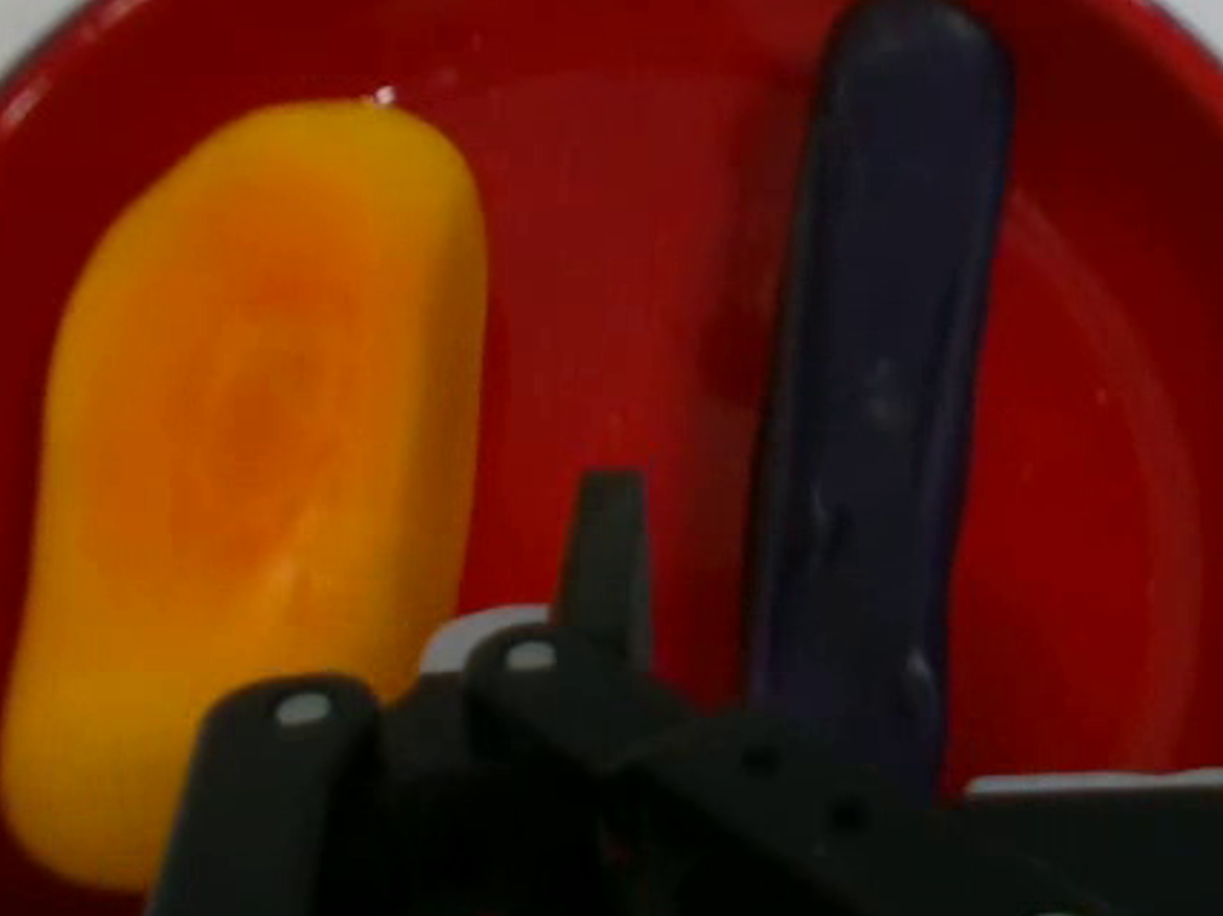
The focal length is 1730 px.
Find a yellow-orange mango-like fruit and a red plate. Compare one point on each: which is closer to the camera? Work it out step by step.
Yellow-orange mango-like fruit: pixel (259, 440), depth: about 23.8 cm
Red plate: pixel (604, 1), depth: about 31.8 cm
Depths: 23.8 < 31.8
Closer: yellow-orange mango-like fruit
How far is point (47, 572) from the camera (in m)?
0.236
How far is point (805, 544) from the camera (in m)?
0.235
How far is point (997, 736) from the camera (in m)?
0.263
